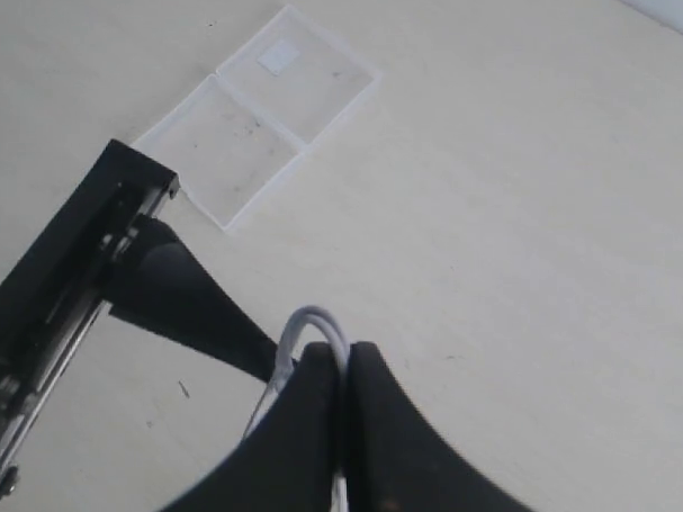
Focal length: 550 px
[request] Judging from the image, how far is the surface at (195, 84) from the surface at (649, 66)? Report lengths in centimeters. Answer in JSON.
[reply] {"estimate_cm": 40.6}
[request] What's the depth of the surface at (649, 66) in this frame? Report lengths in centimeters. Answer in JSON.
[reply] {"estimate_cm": 48.7}
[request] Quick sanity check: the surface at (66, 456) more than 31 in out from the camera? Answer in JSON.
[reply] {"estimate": false}
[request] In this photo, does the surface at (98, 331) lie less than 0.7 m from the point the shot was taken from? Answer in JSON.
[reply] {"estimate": true}
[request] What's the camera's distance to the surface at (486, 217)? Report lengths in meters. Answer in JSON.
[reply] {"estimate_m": 0.454}
